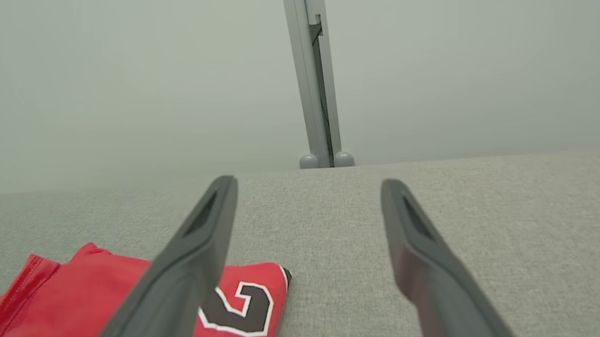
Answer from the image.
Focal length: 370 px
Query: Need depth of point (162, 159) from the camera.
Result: About 809 millimeters
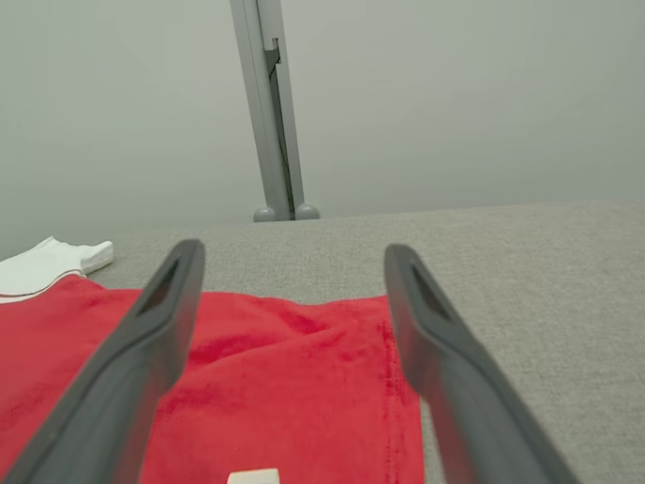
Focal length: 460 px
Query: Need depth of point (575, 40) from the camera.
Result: About 602 millimeters
